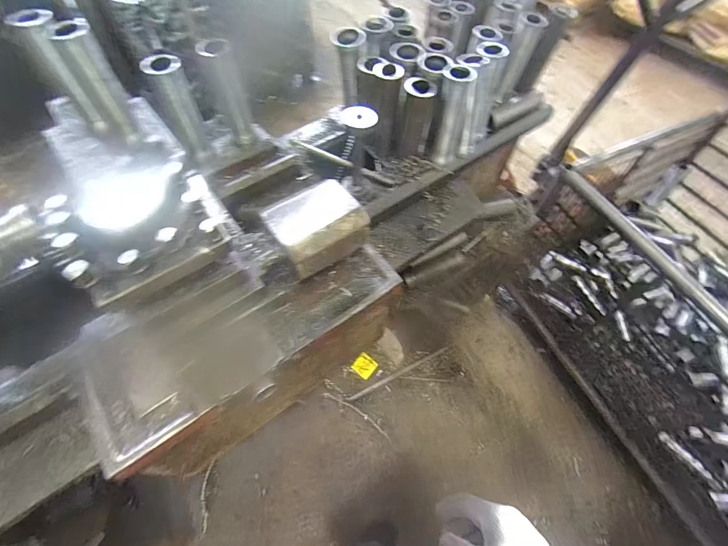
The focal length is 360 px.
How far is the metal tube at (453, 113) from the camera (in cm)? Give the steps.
Opposite edges: (461, 64), (448, 163)
Real size ≈ 19.6 cm
Size in pixels = √((461 - 448)² + (163 - 64)²) = 100 px
Depth = focal length × real size / size in pixels = 360 × 19.6 / 100 = 70.6 cm
